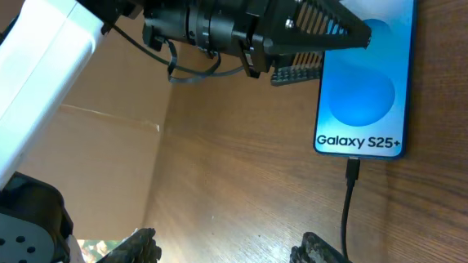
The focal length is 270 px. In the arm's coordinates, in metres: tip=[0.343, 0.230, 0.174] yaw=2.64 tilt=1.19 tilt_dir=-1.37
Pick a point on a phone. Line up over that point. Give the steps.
Phone: at (360, 127)
Where the gripper would land: (452, 245)
Error right in the image: about -0.041 m
Error up in the image: about 0.103 m
Image right, in the arm's axes = (cos(yaw), sin(yaw)) = (cos(2.64), sin(2.64)) = (-0.877, 0.481)
Image up, in the arm's axes = (-sin(yaw), cos(yaw)) = (-0.481, -0.877)
Move = error right * image right + error up * image up = -0.041 * (-0.877, 0.481) + 0.103 * (-0.481, -0.877) = (-0.014, -0.110) m
Target = tip + move = (0.343, 0.230) + (-0.014, -0.110) = (0.329, 0.120) m
Distance to move = sqrt((-0.014)^2 + (-0.110)^2) = 0.111 m
Lined up already (within 0.02 m)? 0.111 >= 0.02, so no
